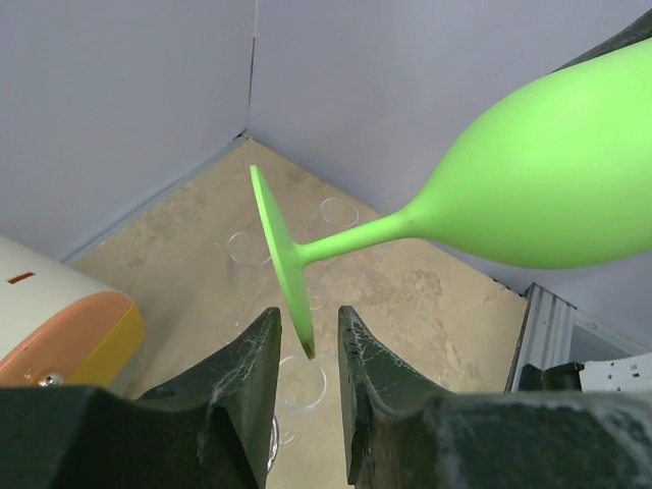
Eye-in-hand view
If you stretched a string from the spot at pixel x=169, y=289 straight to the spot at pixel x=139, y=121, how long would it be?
27.8 cm
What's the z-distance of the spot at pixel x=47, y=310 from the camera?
33.1 cm
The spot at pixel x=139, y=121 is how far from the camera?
64.0 cm
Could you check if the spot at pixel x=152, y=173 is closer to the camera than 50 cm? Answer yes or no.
no
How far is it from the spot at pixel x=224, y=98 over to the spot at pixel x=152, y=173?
22.1 cm
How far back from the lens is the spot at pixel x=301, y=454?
53.6 cm
